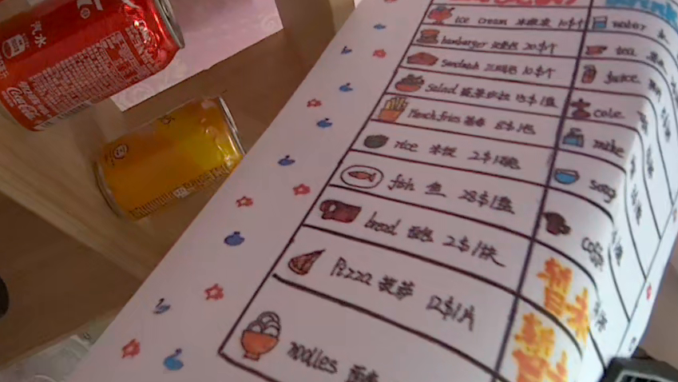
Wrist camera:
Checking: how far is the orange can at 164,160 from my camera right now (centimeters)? Roughly 42.1 cm
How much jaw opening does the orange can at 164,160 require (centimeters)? Roughly 6.1 cm
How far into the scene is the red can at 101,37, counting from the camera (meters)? Roughly 0.307 m
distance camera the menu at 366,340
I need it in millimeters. Roughly 154 mm
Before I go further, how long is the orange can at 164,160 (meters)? Roughly 0.116 m
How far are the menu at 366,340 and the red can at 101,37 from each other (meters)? Roughly 0.229 m
